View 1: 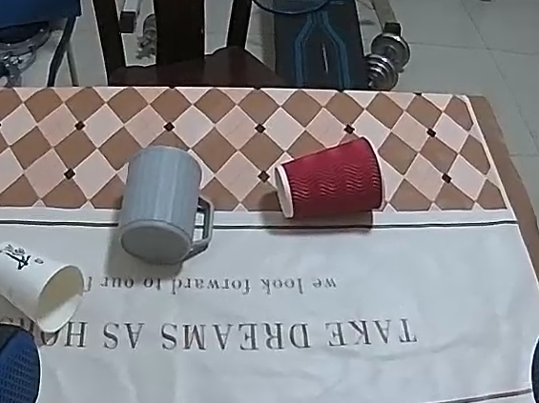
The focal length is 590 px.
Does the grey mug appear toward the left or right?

left

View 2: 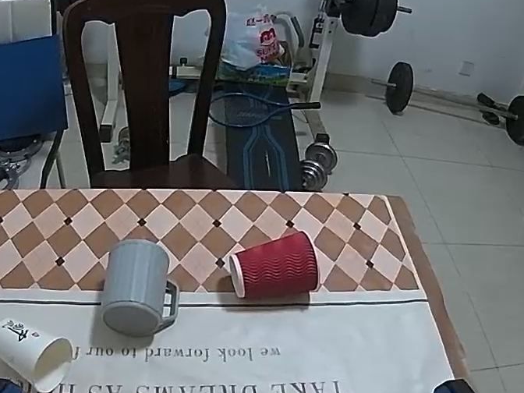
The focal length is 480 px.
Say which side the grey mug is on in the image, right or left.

left

